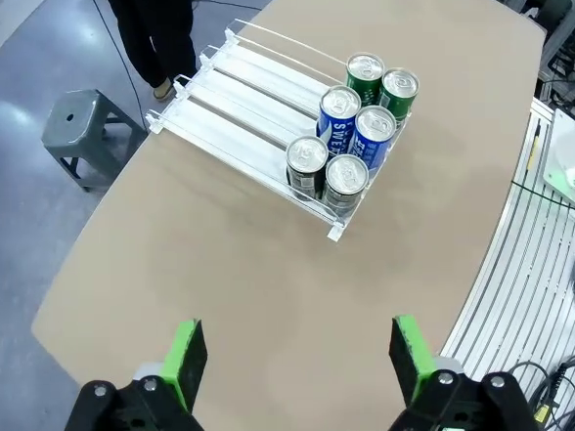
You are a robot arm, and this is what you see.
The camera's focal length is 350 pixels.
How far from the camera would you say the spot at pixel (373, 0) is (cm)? I'd estimate 66.3 cm.
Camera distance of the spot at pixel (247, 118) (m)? It's about 0.580 m away.
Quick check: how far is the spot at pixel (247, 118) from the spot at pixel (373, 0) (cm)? It's about 41.2 cm.
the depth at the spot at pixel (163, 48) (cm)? The spot at pixel (163, 48) sits about 114.0 cm away.
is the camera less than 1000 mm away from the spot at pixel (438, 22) Yep
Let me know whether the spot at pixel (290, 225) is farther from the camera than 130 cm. Nope
